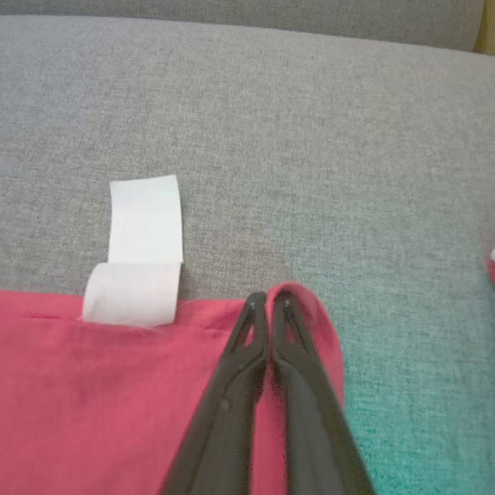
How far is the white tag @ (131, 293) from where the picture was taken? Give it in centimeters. 10.6
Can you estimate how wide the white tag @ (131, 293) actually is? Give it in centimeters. 2.6
